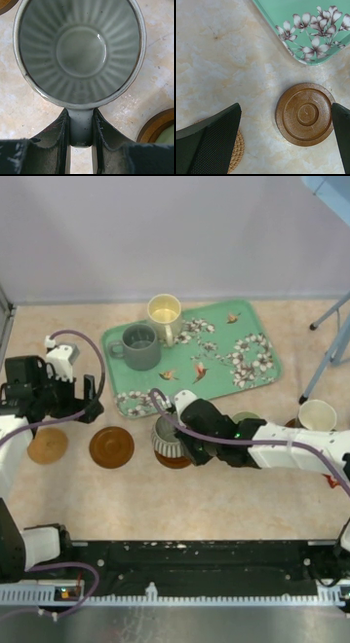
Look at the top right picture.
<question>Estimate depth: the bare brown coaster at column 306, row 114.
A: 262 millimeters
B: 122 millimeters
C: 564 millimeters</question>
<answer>A</answer>
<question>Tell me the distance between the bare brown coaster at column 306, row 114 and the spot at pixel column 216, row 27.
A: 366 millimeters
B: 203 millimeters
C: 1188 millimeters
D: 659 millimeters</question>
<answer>B</answer>
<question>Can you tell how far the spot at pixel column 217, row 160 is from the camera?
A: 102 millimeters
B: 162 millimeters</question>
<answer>A</answer>
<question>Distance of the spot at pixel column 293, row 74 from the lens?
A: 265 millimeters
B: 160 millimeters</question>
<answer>A</answer>
